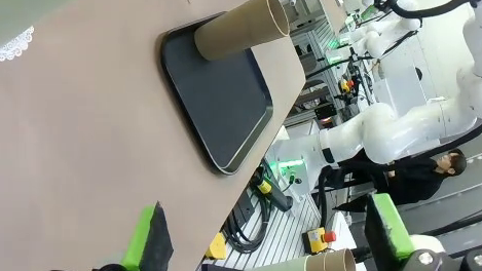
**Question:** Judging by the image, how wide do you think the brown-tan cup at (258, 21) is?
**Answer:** 68 mm

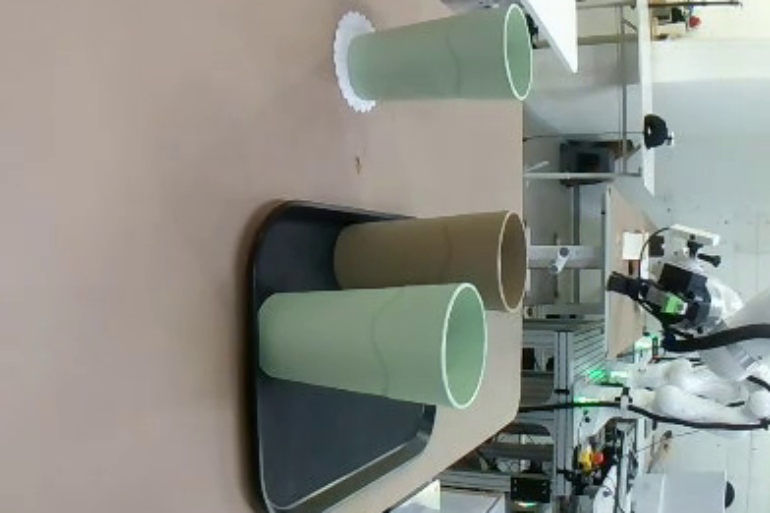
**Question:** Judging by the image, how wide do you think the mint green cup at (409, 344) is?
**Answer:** 68 mm

